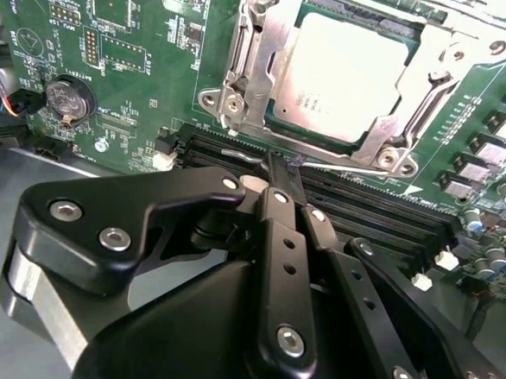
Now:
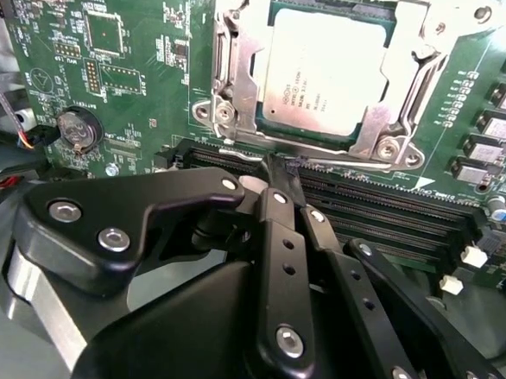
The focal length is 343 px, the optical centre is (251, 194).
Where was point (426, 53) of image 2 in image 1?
[440, 75]
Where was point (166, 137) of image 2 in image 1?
[165, 119]
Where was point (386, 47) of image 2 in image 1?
[406, 65]
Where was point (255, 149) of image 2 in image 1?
[257, 142]
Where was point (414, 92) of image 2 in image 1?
[422, 110]
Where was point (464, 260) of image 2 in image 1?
[437, 262]
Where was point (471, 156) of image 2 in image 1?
[460, 173]
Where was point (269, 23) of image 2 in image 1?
[296, 25]
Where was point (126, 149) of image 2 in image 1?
[120, 126]
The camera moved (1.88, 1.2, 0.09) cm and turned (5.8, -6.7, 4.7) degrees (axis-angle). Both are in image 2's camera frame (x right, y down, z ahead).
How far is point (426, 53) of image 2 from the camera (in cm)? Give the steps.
Match in image 1: (440, 75)
Lens distortion: small
Without the rotation = (440, 75) rotated by (-5.8, 6.7, -4.7) degrees = (479, 88)
Shift in x = 479 − 426 = 53 px
Pixels from centre = 479 − 251 = 228 px
Depth = (focal length × move right − pixels from centre × move ahead) ÷ shift = (343 × 1.88 − 228 × 0.09) ÷ 53 = (644.84 − 20.52) ÷ 53 = 624.32 ÷ 53 = 11.8 cm
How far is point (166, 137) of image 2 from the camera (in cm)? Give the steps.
Match in image 1: (165, 119)
Lens distortion: small
Without the rotation = (165, 119) rotated by (-5.8, 6.7, -4.7) degrees = (203, 161)
Shift in x = 203 − 166 = 37 px
Pixels from centre = 203 − 251 = -48 px
Depth = (focal length × move right − pixels from centre × move ahead) ÷ shift = (343 × 1.88 − (-48) × 0.09) ÷ 37 = (644.84 − (-4.32)) ÷ 37 = 649.16 ÷ 37 = 17.5 cm
